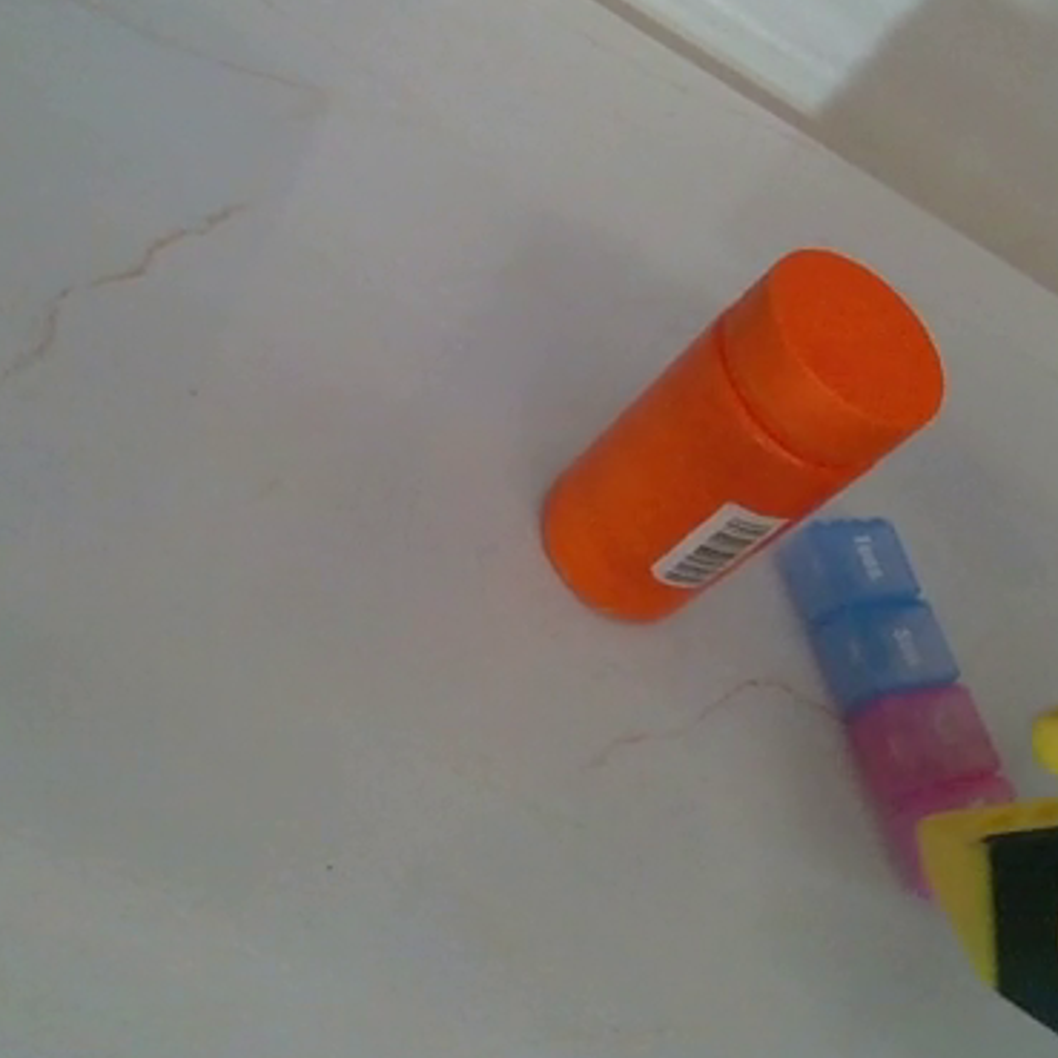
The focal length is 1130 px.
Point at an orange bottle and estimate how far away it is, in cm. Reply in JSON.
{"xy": [809, 377], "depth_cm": 24.1}
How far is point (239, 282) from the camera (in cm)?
32.4
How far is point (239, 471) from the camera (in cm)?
29.3
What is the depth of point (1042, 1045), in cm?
31.6
